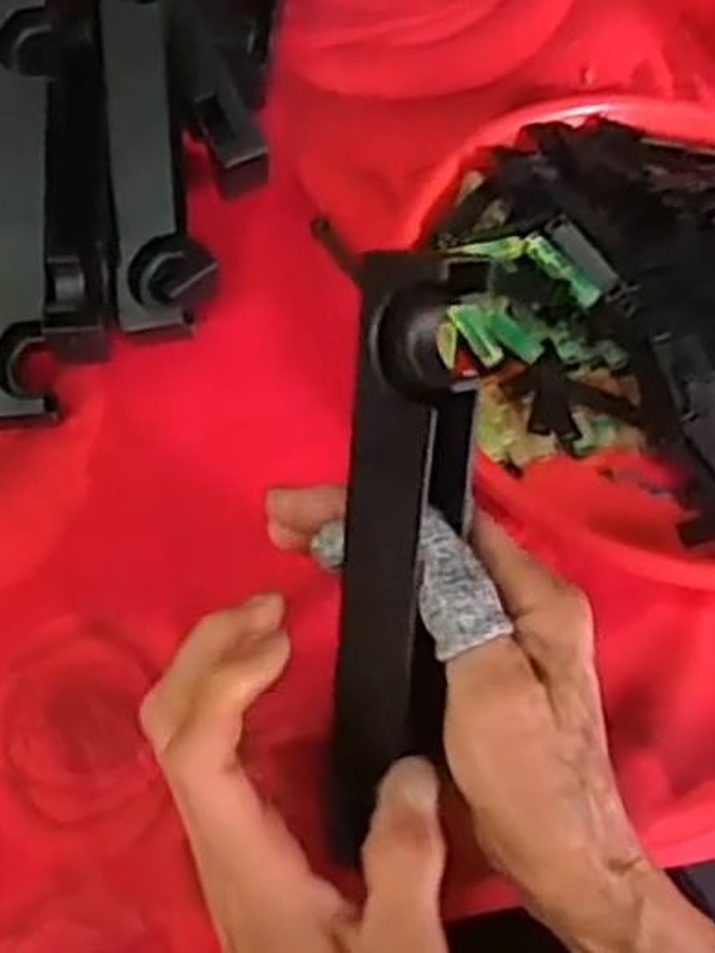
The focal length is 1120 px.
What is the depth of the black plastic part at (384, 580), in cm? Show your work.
Edges: (327, 223), (343, 864)
True size ≈ 19.1 cm
Size in pixels = √((343 - 327)² + (864 - 223)²) = 641 px
Distance from the camera = focal length × true size / size in pixels = 1120 × 19.1 / 641 = 33.4 cm
